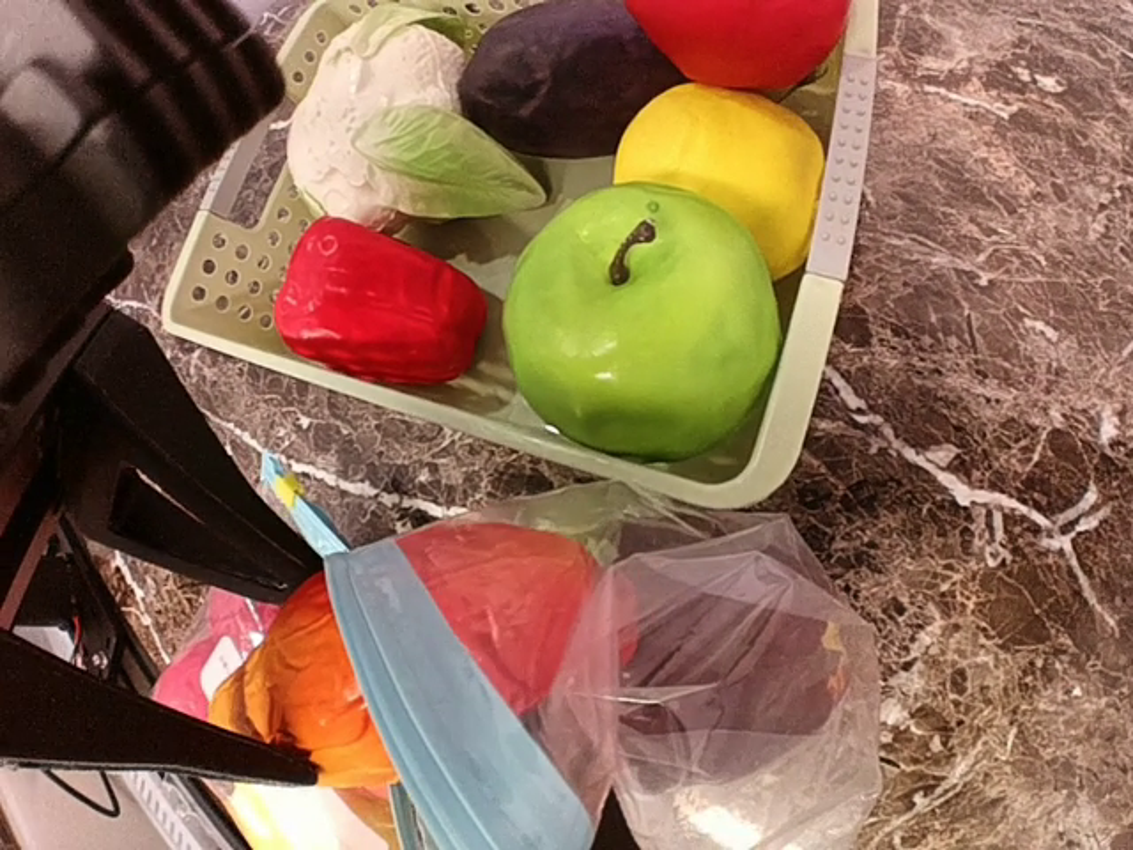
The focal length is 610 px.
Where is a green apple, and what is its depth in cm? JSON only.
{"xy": [643, 332], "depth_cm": 13.5}
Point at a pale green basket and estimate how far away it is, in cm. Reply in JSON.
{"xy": [231, 270], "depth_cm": 28.5}
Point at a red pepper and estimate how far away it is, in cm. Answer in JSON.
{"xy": [372, 309], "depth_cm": 23.0}
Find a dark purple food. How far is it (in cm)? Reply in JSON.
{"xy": [556, 80], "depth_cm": 20.6}
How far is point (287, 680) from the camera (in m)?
0.10
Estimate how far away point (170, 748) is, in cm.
7.5
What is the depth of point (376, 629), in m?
0.08
